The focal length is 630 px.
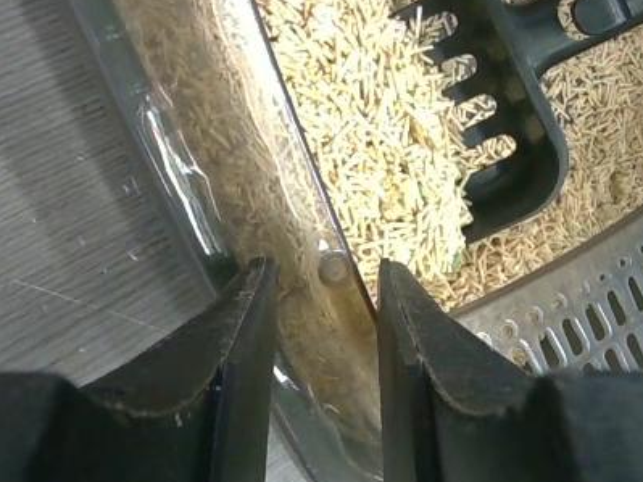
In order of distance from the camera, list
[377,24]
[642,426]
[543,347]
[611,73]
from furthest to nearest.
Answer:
[611,73], [377,24], [543,347], [642,426]

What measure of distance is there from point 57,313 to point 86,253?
20 mm

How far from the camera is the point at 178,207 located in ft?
0.47

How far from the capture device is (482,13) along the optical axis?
7.61 inches

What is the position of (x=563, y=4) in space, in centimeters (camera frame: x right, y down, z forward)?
(7.4, -7.2, 18.6)

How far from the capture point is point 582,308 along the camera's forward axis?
0.20 meters

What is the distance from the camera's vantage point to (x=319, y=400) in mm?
150

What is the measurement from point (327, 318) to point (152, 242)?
8.9 centimetres

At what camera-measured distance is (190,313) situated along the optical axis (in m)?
0.21

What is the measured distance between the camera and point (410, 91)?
0.712 ft

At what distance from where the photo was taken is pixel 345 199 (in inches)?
8.23

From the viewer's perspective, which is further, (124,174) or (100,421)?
(124,174)

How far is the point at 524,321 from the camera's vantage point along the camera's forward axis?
0.19 metres

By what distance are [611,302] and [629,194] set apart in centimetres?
9.7

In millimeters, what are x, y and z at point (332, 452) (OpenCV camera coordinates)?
(3, 51, 156)

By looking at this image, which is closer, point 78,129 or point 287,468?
point 78,129

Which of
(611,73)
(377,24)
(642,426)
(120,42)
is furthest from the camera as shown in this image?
(611,73)

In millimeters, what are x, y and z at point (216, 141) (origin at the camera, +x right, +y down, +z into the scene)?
(-22, -22, 135)

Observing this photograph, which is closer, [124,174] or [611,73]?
[124,174]

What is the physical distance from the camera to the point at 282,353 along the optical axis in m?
0.15

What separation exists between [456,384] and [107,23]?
0.351 ft

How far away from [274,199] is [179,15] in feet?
0.14

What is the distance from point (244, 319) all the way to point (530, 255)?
0.578 feet
